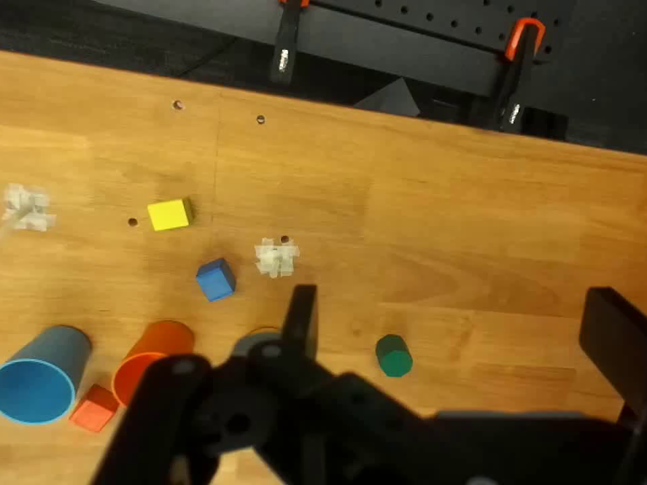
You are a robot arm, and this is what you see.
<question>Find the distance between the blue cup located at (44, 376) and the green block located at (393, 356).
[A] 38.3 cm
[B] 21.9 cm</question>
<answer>A</answer>
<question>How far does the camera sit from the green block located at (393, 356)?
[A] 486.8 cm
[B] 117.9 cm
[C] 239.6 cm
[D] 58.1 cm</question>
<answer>D</answer>
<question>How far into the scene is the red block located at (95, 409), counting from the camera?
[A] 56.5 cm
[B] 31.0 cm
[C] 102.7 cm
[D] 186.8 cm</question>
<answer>A</answer>
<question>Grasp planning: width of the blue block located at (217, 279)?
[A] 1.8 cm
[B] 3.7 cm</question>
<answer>B</answer>
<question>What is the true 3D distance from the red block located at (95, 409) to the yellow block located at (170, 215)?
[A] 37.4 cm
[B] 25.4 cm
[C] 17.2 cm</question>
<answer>B</answer>
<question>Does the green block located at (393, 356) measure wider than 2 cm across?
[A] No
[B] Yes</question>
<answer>B</answer>
